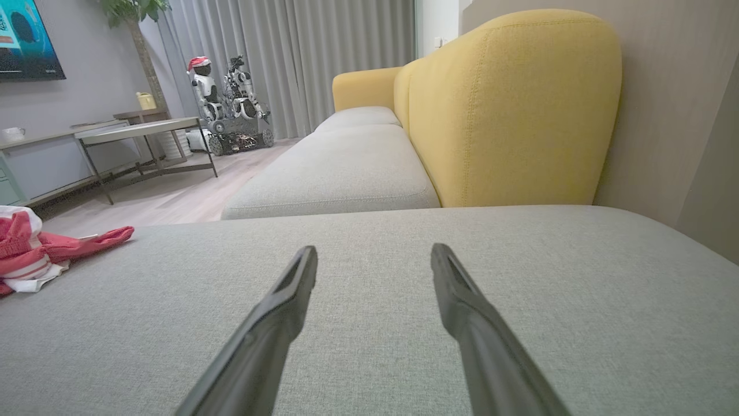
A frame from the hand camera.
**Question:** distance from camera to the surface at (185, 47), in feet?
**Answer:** 11.1 feet.

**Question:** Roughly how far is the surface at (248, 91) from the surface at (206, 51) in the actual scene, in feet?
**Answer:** 3.0 feet.

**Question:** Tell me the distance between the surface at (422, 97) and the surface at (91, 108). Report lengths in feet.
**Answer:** 10.3 feet.

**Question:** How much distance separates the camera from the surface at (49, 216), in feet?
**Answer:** 6.1 feet.

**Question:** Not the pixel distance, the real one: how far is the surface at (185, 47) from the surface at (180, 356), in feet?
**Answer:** 14.6 feet.

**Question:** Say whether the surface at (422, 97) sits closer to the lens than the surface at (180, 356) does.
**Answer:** No.

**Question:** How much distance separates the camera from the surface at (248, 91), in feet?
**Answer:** 10.5 feet.

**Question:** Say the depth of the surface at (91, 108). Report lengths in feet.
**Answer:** 8.1 feet.

